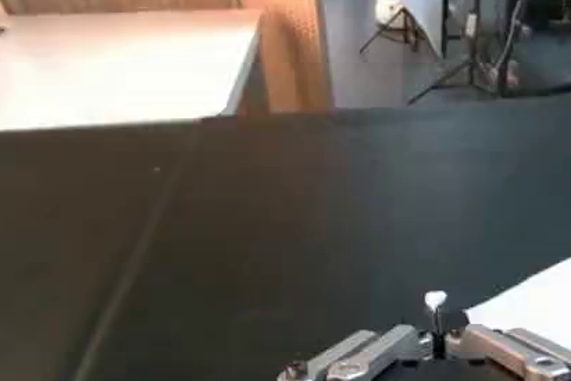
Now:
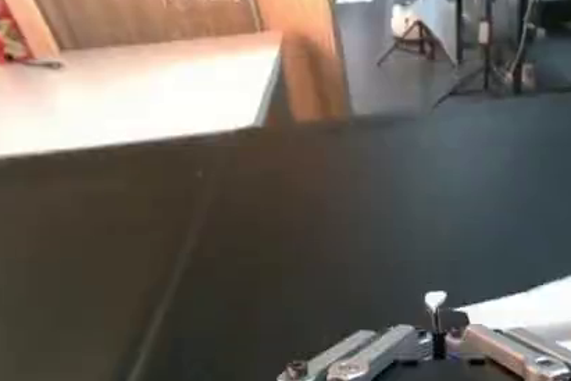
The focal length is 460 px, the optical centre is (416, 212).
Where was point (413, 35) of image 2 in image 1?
[397, 23]
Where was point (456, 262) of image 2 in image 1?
[454, 293]
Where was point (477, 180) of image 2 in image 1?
[476, 192]
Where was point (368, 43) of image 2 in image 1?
[351, 29]
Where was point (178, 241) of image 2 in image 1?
[124, 252]
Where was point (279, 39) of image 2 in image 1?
[257, 19]
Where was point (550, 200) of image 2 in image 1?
[559, 221]
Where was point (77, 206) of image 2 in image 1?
[2, 202]
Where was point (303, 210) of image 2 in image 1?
[276, 220]
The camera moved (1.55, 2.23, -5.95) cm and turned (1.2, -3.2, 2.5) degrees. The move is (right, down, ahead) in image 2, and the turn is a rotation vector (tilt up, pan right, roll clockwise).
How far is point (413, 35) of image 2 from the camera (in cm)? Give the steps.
Match in image 1: (397, 23)
Lens distortion: small
Without the rotation = (397, 23) rotated by (-1.2, 3.2, -2.5) degrees = (415, 35)
Parallax in x = 415 - 413 = 2 px, too small to triangulate
Depth by eye ≈ 358.7 cm
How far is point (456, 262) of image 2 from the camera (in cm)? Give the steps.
Match in image 1: (454, 293)
Lens distortion: small
Without the rotation = (454, 293) rotated by (-1.2, 3.2, -2.5) degrees = (484, 301)
Parallax in y = 301 - 262 = 39 px
Pixels from centre = 301 - 212 = 89 px
Depth = (focal length * move down - pixels from centre * move ahead) / parallax = (460 * 2.23 - 89 * (-5.95)) / 39 = (1025.8 - (-529.55)) / 39 = 1555.35 / 39 = 39.9 cm
